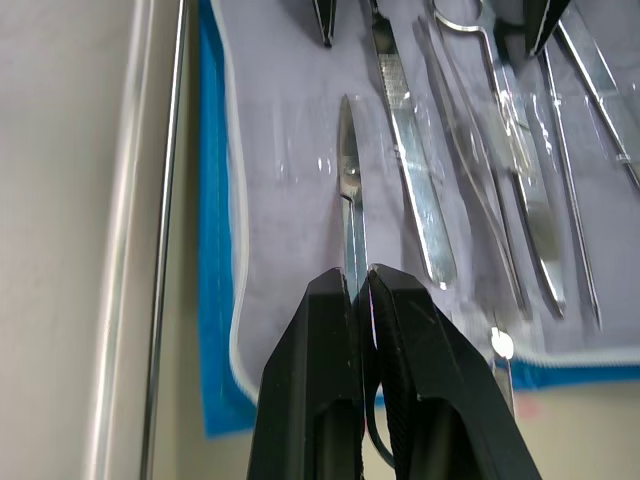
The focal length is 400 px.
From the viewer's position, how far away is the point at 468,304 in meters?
0.122

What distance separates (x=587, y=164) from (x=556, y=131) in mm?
16

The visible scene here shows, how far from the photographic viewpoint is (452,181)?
0.132 m

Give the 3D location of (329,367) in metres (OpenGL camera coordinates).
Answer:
(0.001, -0.020, -0.063)

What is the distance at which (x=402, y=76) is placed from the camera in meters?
0.144

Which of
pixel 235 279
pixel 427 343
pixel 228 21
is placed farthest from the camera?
pixel 228 21

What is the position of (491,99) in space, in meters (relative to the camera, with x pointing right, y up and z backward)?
(0.062, 0.051, -0.143)

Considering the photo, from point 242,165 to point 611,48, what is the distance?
0.146 m

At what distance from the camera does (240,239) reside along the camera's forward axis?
0.405 feet

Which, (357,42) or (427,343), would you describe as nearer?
(427,343)

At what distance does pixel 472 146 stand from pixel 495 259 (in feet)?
0.132

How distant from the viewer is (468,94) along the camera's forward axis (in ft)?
0.467

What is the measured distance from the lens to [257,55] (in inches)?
5.79

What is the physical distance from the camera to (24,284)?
0.452ft

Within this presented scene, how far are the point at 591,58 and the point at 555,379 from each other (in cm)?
11.9

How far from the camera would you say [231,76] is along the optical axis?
141 mm

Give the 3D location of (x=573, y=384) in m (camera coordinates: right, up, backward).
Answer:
(0.075, -0.043, -0.117)

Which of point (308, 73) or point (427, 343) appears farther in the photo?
point (308, 73)

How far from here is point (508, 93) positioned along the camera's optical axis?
14.4cm

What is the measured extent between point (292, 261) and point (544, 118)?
0.105 meters

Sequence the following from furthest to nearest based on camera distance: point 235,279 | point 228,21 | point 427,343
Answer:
point 228,21, point 235,279, point 427,343
